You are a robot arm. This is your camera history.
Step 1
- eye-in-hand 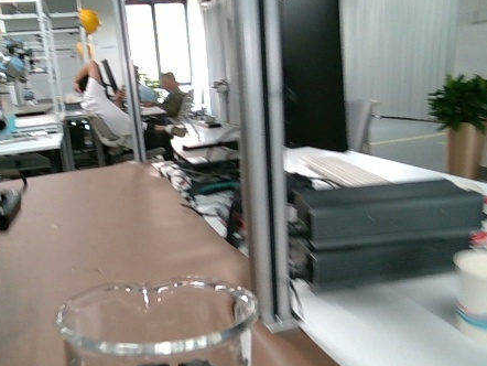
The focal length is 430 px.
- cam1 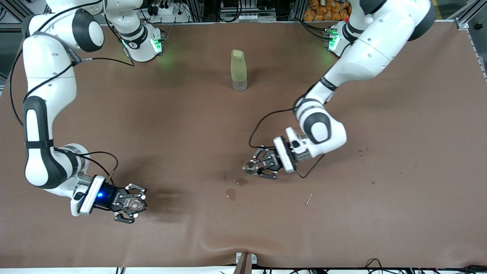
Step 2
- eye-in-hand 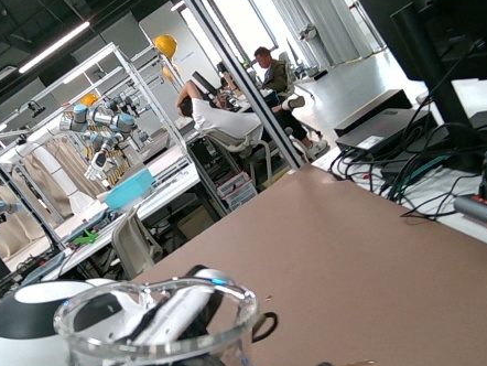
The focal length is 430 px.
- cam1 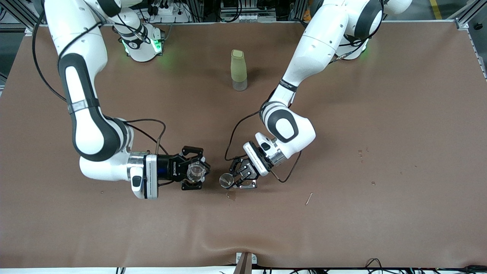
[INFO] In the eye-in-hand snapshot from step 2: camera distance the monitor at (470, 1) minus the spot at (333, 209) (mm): -293
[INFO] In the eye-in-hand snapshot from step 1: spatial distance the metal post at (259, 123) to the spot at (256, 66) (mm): 57
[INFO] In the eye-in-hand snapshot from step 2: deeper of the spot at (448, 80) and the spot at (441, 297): spot at (448, 80)
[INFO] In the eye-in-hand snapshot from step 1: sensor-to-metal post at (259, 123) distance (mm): 459
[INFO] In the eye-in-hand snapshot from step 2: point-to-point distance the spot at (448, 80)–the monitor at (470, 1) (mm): 128
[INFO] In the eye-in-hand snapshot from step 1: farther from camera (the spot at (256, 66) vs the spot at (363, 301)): spot at (363, 301)
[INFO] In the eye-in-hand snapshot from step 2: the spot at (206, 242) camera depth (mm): 1340
